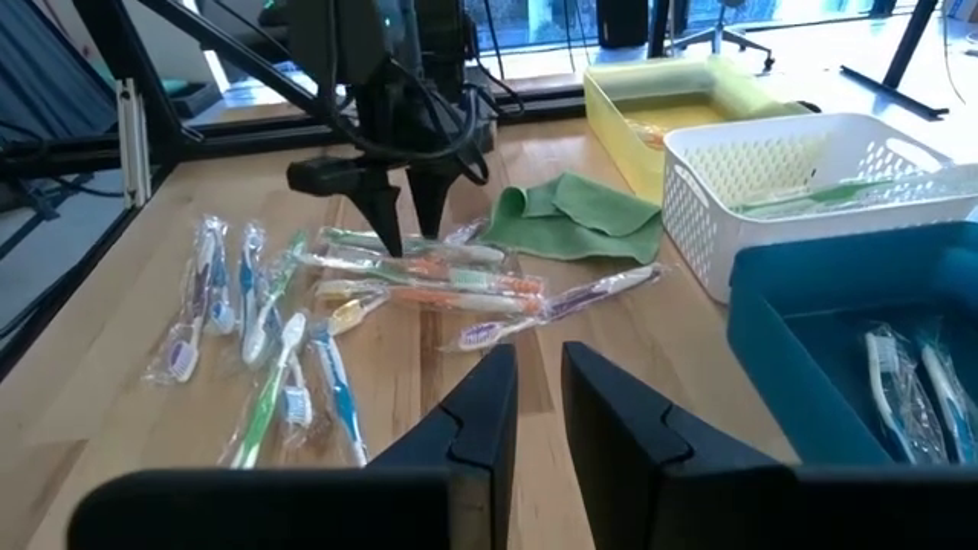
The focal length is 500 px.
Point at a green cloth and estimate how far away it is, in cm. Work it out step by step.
Position in the image: (566, 220)
Edge pixels: (497, 201), (660, 237)
Size in pixels = sqrt((660 - 497)^2 + (237 - 201)^2) = 167 px
Physical size: about 15.6 cm
Distance from the camera = focal length * physical size / size in pixels = 500 * 15.6 / 167 = 46.7 cm
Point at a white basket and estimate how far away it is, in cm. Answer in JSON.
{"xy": [735, 161], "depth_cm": 44.9}
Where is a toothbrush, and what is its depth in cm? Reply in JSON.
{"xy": [246, 457], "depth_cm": 29.6}
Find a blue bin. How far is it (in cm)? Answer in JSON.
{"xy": [819, 287], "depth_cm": 35.5}
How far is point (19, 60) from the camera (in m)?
2.20
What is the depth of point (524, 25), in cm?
346.3
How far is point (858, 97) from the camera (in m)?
2.67
